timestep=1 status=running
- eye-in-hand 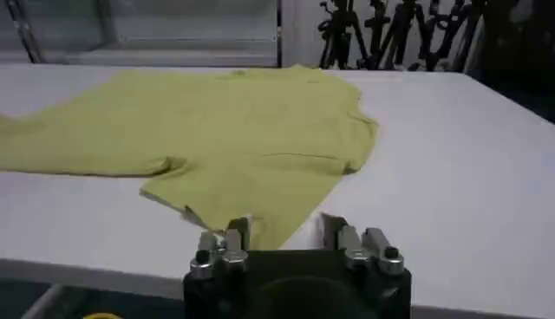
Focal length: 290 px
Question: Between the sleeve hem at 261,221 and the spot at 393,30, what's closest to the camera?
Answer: The sleeve hem at 261,221

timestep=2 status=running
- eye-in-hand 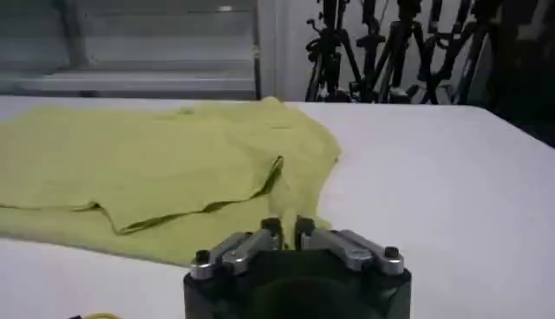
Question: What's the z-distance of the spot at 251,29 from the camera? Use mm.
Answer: About 1277 mm

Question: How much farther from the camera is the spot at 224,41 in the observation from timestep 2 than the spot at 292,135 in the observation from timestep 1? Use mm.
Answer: 947 mm

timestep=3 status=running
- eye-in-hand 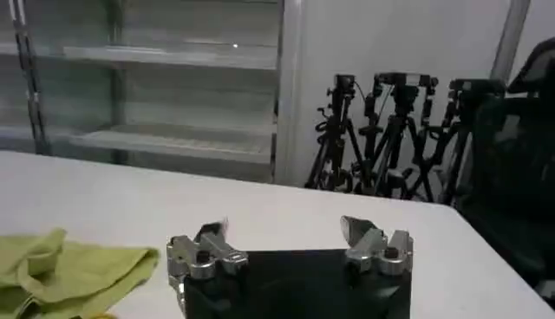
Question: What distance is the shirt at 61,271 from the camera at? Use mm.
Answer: About 354 mm

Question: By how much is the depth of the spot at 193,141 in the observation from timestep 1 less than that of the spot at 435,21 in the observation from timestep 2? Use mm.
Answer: 726 mm

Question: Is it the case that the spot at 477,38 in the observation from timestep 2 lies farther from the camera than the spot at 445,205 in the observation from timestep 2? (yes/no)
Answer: Yes

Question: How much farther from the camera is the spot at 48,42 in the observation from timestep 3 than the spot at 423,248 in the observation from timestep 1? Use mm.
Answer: 922 mm

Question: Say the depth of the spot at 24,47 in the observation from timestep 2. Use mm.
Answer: About 1114 mm

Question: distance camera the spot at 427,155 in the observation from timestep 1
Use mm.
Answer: About 333 mm

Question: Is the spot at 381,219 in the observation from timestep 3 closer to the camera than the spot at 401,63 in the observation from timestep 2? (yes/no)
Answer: Yes

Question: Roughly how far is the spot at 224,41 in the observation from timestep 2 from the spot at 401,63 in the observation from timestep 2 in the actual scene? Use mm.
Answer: About 778 mm

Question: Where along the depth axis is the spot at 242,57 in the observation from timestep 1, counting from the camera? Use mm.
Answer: About 1139 mm

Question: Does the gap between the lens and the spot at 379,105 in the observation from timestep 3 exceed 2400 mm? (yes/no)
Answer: No

